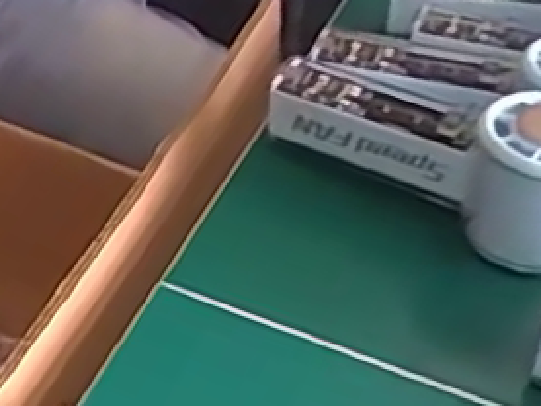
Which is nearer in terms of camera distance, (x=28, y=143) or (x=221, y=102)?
(x=221, y=102)

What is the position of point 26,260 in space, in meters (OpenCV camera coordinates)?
(-0.182, 0.043, 0.816)

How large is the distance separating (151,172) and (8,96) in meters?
0.328

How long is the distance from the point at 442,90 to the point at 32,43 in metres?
0.384

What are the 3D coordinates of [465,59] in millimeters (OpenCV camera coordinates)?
(92, -68, 524)

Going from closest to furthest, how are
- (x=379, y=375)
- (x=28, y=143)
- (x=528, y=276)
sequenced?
(x=379, y=375)
(x=528, y=276)
(x=28, y=143)

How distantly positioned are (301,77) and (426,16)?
0.098m

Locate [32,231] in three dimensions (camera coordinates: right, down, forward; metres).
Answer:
(-0.175, 0.021, 0.801)

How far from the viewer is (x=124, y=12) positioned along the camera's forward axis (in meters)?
0.817

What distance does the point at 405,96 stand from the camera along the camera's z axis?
0.501 m

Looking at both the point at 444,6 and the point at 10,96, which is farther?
the point at 10,96

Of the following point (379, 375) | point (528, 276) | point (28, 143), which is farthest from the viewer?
point (28, 143)

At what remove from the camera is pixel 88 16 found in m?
0.798

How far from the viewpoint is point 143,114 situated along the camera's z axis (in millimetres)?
793

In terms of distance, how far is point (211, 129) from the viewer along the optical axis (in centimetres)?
53.4

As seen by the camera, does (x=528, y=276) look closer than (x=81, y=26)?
Yes

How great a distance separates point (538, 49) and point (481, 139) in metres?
0.075

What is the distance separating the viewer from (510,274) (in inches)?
18.69

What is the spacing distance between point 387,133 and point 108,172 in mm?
326

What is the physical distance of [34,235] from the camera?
0.804 metres

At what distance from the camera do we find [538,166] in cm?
44.1

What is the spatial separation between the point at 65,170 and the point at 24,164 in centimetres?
3.2

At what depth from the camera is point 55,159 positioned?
30.13 inches
